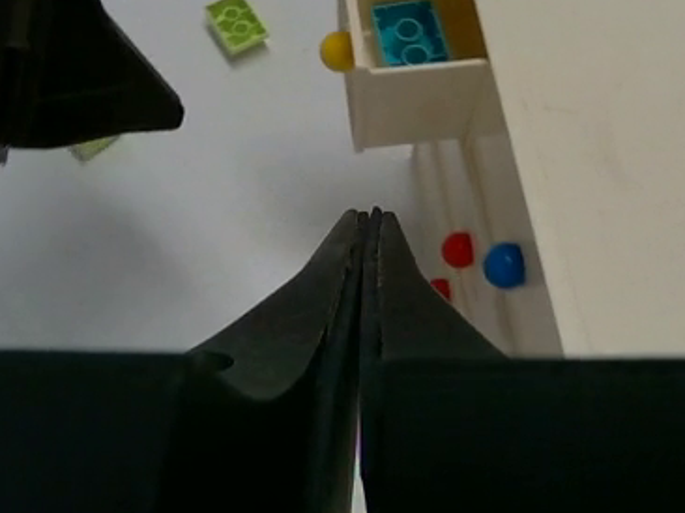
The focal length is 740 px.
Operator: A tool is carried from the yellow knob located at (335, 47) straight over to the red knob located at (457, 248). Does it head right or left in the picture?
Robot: right
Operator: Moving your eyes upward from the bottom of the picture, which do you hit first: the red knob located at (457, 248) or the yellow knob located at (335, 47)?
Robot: the red knob
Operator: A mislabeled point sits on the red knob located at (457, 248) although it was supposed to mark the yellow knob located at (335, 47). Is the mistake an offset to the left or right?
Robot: right
